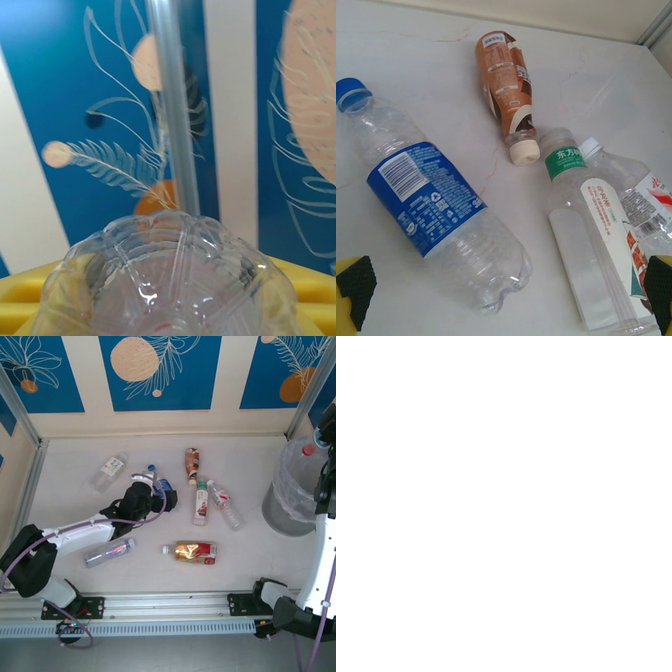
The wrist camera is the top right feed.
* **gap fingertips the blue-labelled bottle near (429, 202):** 11.9 centimetres
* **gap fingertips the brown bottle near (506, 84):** 24.9 centimetres
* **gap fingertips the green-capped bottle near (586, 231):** 15.7 centimetres
